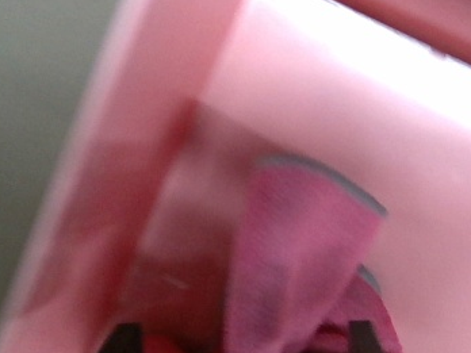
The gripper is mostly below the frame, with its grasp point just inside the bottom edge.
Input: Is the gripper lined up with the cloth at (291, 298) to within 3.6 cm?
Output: Yes
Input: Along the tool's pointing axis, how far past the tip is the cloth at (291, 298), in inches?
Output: Still 0.8 in.
